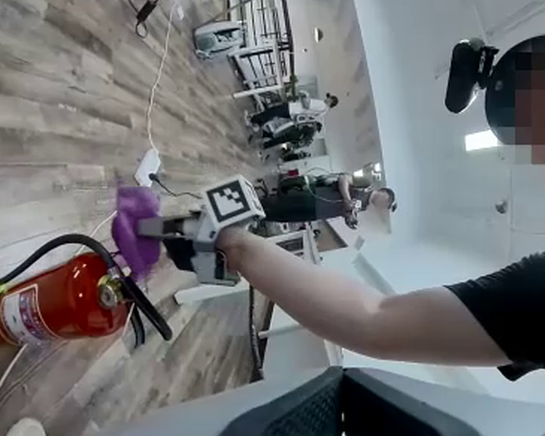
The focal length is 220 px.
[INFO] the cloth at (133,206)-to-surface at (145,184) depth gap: 2.4 feet
